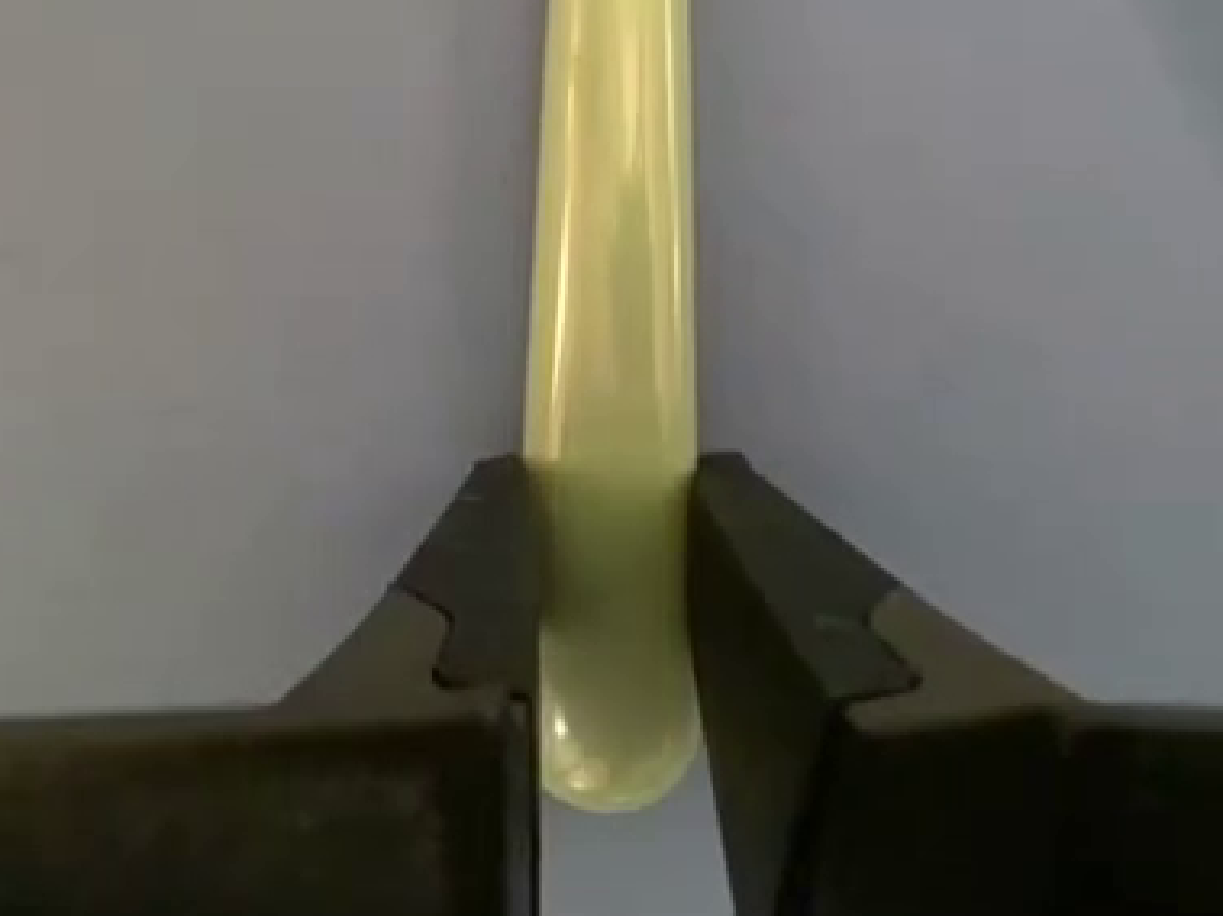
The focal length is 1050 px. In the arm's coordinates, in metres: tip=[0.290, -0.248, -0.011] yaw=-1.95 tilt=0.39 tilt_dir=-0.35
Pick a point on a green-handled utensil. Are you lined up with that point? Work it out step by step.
Green-handled utensil: at (614, 166)
Spot straight below the gripper: (601, 530)
Gap right in the picture ≈ 0.000 m
Gap up in the picture ≈ 0.035 m
Picture right, in the arm's axes = (cos(yaw), sin(yaw)) = (cos(-1.95), sin(-1.95)) = (-0.370, -0.929)
Picture up, in the arm's axes = (-sin(yaw), cos(yaw)) = (0.929, -0.370)
Move = gap right × picture right + gap up × picture up = 0.000 × (-0.370, -0.929) + 0.035 × (0.929, -0.370) = (0.033, -0.013) m
Target = tip + move = (0.290, -0.248) + (0.033, -0.013) = (0.323, -0.261) m
Distance to move = √(0.033² + (-0.013)²) = 0.035 m
Lined up (within 0.02 m)? 0.035 ≥ 0.02, so no
